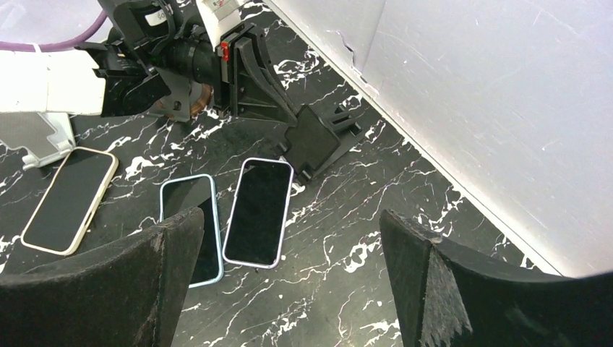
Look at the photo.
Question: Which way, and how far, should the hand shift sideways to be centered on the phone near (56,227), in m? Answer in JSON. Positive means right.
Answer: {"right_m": -0.33}

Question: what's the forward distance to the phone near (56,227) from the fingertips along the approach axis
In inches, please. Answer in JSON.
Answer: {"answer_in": 6}

